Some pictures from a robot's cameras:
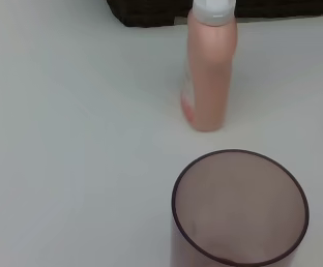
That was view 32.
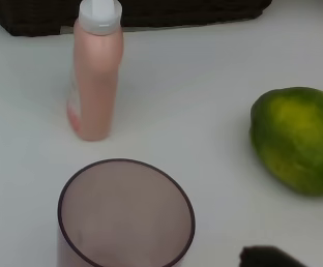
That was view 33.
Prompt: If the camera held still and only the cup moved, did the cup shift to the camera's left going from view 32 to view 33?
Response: Yes

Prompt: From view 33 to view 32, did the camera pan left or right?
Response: Left

